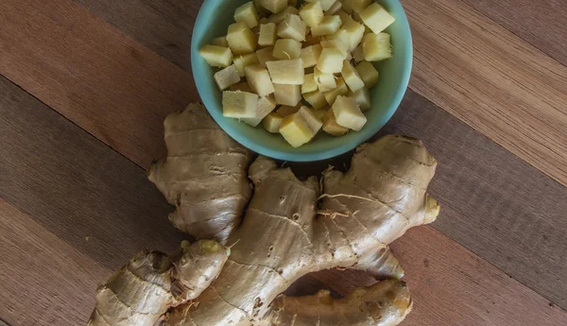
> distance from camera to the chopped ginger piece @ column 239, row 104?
Somewhere near 25.9 cm.
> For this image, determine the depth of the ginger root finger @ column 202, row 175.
Somewhere near 26.0 cm.
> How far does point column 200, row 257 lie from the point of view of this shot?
Approximately 24.3 cm.
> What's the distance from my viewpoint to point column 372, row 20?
I'd say 26.1 cm.
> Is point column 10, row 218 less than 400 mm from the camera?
yes
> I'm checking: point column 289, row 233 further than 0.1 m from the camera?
yes
